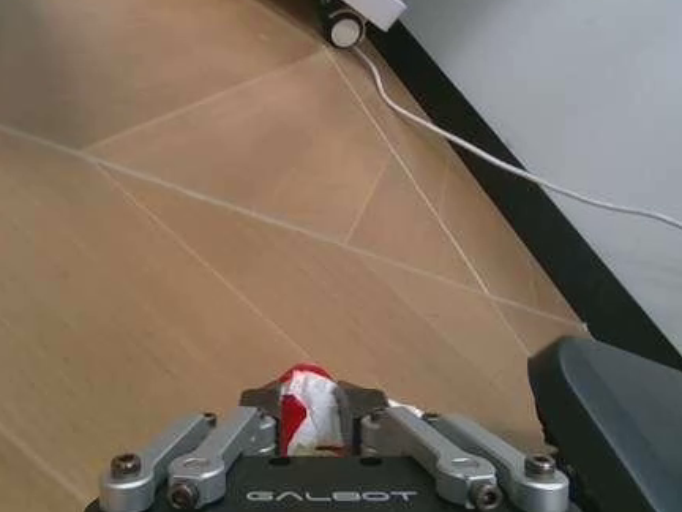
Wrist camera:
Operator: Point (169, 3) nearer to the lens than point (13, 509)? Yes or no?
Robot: no
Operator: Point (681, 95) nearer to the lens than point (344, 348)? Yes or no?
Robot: no
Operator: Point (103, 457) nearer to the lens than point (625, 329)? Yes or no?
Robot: yes
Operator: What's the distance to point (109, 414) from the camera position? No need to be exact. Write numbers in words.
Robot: twenty-one centimetres
